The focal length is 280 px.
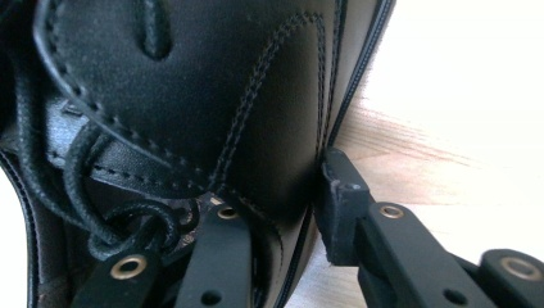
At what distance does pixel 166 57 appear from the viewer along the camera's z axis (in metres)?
0.047

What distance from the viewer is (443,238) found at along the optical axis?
116 mm

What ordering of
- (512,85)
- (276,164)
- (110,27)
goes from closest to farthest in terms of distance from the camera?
(110,27) → (276,164) → (512,85)

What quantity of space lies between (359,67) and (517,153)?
0.066 m

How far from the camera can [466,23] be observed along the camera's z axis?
101mm

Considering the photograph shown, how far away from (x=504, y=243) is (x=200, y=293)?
11.9 cm

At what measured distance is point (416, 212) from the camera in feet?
0.390

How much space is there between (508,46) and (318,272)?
130 mm

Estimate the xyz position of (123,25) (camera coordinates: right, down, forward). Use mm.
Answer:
(-23, -20, 44)

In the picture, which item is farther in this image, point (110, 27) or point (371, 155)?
point (371, 155)

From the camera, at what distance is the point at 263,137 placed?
0.201 feet

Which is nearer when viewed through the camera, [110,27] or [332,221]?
[110,27]

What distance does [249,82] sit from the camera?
5.6 centimetres

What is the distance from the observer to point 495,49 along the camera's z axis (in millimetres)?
99

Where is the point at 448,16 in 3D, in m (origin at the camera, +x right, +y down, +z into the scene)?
(0.066, -0.051, 0.103)

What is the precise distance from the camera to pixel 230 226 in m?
0.070

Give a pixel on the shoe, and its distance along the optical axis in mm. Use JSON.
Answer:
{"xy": [212, 109], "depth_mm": 53}

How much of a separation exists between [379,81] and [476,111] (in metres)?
0.037
